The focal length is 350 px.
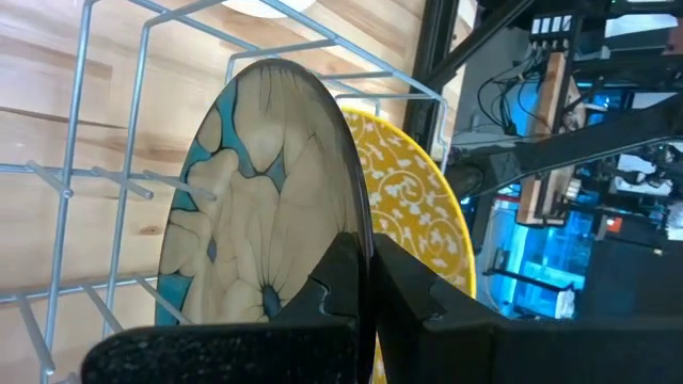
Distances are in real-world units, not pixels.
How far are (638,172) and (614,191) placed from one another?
0.565ft

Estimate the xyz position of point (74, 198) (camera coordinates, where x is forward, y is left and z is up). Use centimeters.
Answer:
(25.3, 19.6, -0.7)

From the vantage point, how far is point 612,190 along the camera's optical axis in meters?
2.238

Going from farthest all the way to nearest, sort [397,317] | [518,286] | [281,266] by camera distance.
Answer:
[518,286]
[281,266]
[397,317]

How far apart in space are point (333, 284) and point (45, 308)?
28.9cm

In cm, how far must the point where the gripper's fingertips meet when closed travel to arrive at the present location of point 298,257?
4.1

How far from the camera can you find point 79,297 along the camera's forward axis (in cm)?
26.6

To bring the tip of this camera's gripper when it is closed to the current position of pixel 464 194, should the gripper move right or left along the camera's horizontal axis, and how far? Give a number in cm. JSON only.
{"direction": "right", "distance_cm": 16.7}

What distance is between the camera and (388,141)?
0.690 ft

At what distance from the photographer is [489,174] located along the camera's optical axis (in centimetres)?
47.8

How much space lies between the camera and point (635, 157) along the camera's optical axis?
7.017 feet

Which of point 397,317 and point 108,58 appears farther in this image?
point 108,58

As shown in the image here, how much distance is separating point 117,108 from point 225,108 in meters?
0.137

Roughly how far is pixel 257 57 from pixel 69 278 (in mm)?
249

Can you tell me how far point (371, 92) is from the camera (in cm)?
48.9

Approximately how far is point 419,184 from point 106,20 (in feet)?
0.822

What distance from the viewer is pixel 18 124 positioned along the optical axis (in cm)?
22.4

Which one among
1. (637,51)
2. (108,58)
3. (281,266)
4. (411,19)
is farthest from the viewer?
(637,51)

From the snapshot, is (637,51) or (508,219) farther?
(508,219)

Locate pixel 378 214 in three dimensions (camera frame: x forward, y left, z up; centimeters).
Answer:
(22.6, -2.4, -1.7)

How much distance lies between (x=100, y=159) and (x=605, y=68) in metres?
2.722

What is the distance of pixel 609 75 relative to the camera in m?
2.162

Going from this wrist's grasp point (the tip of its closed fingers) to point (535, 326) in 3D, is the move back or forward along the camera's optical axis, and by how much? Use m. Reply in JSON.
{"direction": "back", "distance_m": 0.074}

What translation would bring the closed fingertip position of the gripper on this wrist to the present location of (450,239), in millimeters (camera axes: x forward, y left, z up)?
(77, -49, -9)

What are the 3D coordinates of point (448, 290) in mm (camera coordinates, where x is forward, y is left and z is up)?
(69, -22, -20)

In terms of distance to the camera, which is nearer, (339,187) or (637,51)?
(339,187)

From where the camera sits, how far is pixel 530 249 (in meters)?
3.707
